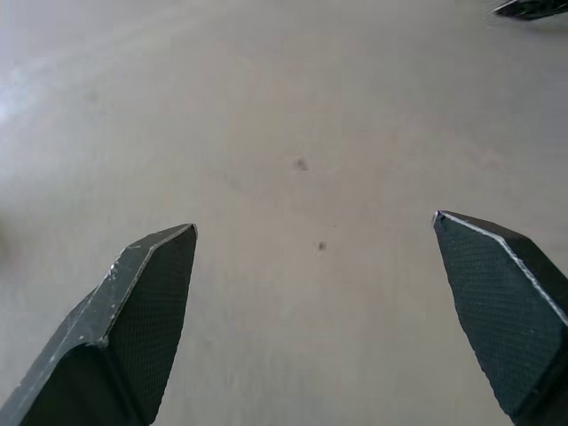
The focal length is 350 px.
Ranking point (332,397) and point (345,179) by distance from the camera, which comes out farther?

point (345,179)

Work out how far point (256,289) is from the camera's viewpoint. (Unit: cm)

13.3

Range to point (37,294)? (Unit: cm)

13.0

